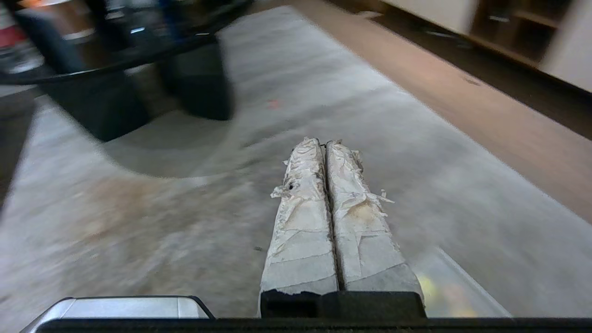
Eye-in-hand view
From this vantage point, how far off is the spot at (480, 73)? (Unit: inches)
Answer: 49.1 inches.
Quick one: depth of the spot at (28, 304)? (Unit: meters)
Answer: 0.743 meters.
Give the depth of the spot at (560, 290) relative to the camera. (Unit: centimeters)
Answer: 64.6 centimeters.
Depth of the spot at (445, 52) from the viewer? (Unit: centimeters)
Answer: 140.1 centimeters.
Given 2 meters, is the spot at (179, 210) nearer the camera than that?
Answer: Yes.
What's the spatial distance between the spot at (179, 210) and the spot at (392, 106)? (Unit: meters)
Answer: 0.858 meters.
